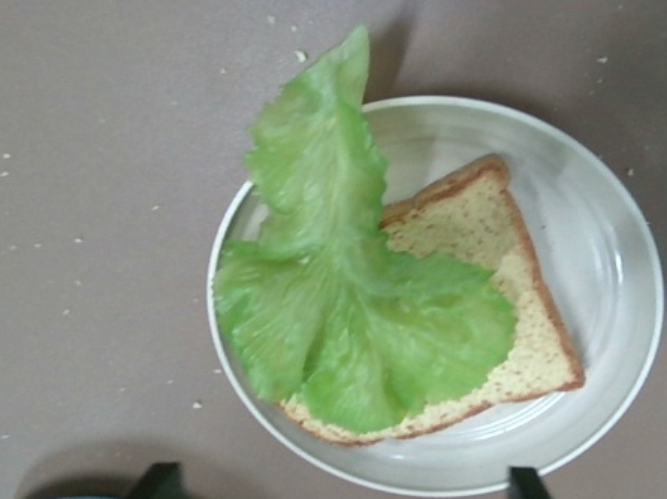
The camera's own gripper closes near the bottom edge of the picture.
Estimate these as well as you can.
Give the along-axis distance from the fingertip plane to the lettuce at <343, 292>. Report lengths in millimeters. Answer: The lettuce at <343, 292> is 56mm ahead.
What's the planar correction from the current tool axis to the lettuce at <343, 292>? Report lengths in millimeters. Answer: Move the gripper 6mm left and 46mm up.
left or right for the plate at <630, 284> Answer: The plate at <630, 284>? right.
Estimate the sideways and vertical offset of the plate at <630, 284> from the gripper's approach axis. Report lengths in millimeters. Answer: Move the gripper 116mm right and 44mm up.
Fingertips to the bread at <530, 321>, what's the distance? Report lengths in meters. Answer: 0.124m, roughly.
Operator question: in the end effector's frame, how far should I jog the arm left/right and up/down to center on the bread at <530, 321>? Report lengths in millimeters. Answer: Go 74mm right and 26mm up.
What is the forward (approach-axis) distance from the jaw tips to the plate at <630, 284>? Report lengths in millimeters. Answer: Looks like 91mm.
